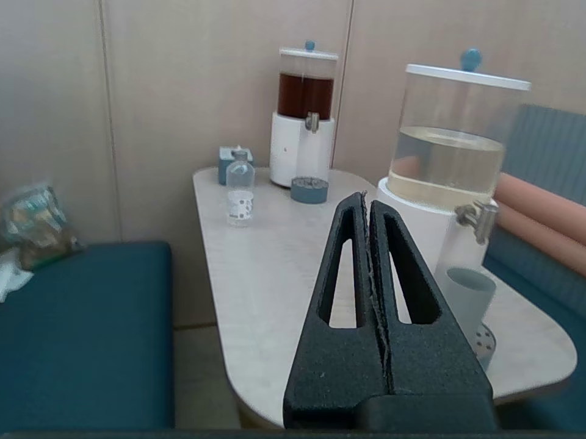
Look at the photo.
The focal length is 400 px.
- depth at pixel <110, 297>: 1.20 meters
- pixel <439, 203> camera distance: 0.61 meters
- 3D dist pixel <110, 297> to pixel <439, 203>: 0.99 meters
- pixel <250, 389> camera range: 0.55 meters
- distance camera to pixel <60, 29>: 1.24 meters
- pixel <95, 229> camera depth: 1.51 meters
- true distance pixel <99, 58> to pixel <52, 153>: 0.34 meters
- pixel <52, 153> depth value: 1.37 meters
